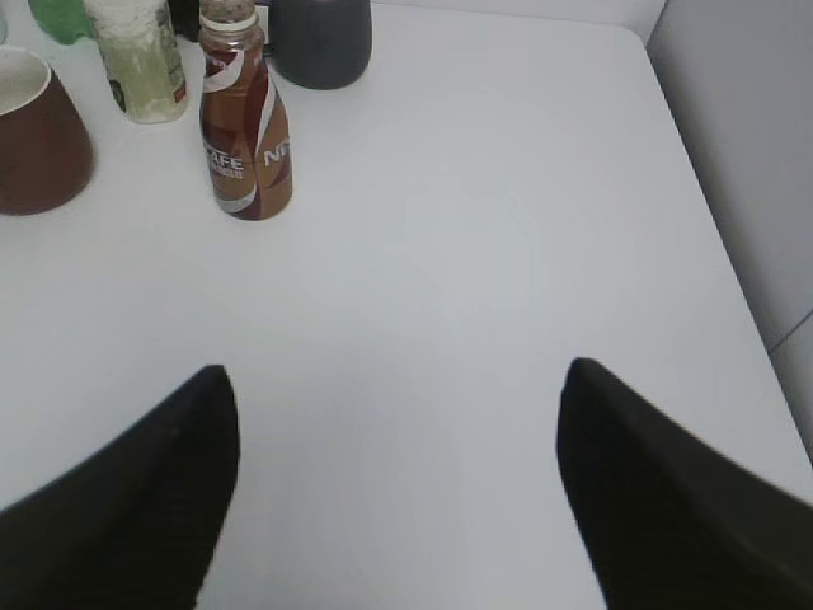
Relative to my fingertips, how far to the side is the cup near (46, 151)?
a: 8.7in to the right
b: 8.7in to the left
-> b
How much further along its pointing direction must the tool tip go to reach the level of the cup near (46, 151)?
a: 17.9in
b: 12.0in
-> b
